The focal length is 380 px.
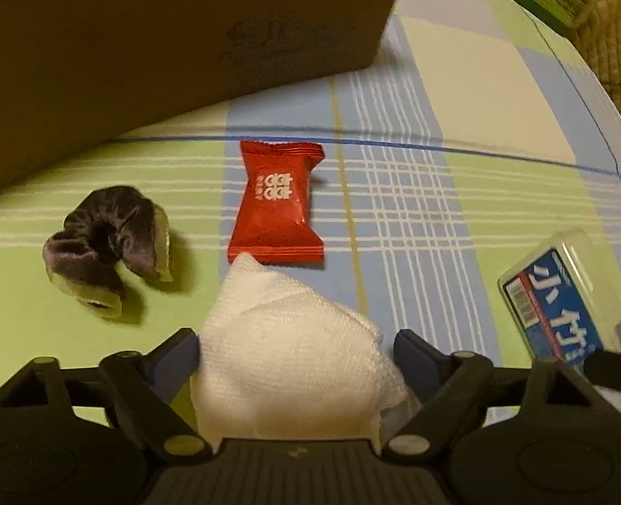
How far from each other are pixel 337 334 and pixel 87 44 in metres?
0.172

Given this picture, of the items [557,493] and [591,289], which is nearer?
[557,493]

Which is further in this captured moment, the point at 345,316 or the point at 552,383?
the point at 345,316

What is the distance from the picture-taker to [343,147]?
0.229 m

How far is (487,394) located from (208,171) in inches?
7.08

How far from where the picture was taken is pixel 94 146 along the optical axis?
0.673ft

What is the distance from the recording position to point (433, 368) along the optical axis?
0.356 ft

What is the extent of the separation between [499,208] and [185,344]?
201 mm

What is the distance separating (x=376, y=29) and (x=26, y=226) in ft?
0.850

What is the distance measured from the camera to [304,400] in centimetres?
12.4

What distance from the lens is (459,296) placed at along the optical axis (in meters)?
0.194

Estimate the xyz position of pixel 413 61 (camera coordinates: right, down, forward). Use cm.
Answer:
(8.6, -15.7, 28.3)

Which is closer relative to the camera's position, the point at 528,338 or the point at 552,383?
the point at 552,383

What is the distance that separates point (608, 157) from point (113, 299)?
1.294ft

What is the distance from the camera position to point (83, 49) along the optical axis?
0.143m

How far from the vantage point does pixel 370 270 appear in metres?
0.194

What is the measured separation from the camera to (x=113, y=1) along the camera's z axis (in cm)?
13.0

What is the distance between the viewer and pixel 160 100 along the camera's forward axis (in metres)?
0.203

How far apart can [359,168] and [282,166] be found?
54 millimetres

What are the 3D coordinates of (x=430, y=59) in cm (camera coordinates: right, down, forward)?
(10.3, -16.4, 28.9)

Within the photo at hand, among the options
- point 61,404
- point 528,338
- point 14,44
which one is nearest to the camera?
point 61,404

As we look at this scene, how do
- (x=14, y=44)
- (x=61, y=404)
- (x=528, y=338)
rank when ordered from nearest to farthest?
(x=61, y=404)
(x=14, y=44)
(x=528, y=338)

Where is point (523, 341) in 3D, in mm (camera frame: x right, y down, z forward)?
(118, 49, 185)
